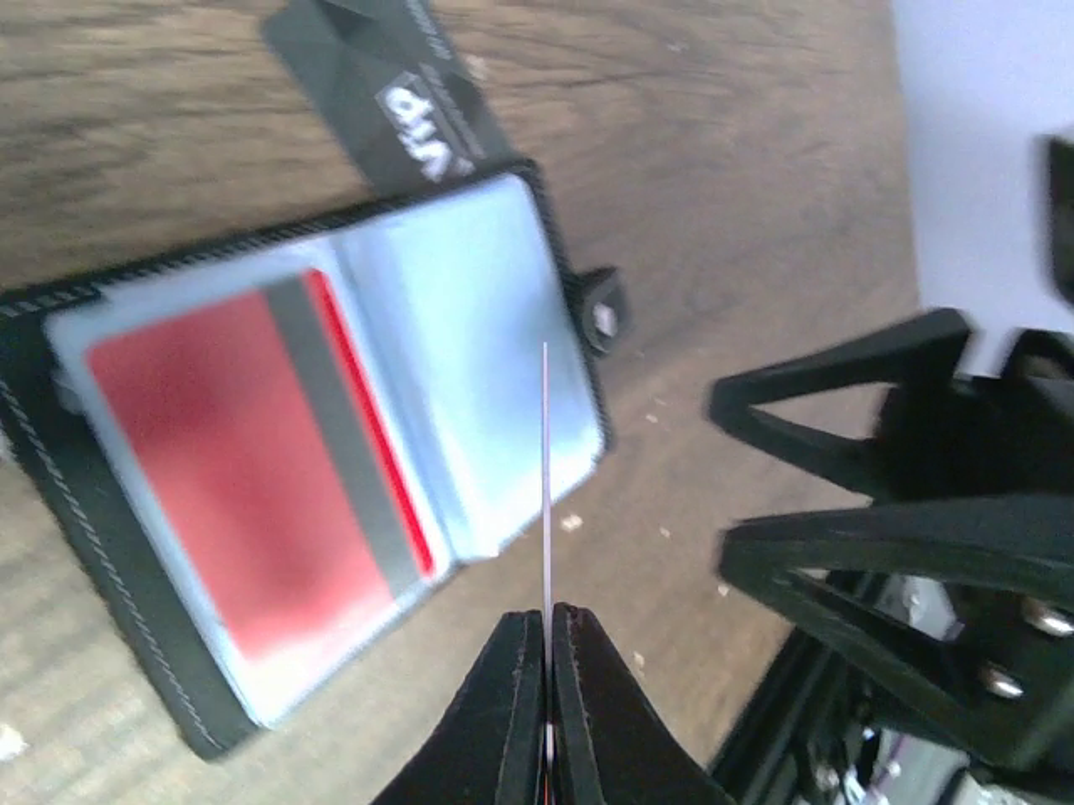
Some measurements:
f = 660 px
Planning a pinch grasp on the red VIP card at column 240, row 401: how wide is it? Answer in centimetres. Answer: 5.2 cm
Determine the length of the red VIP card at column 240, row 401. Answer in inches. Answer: 3.4 in
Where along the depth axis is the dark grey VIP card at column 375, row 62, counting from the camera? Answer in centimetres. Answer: 17.2 cm
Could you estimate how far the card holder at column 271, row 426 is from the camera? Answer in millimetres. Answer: 144 mm
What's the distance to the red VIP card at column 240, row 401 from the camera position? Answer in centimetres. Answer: 13.9 cm
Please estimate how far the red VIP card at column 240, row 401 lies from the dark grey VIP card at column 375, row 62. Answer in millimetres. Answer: 98 mm
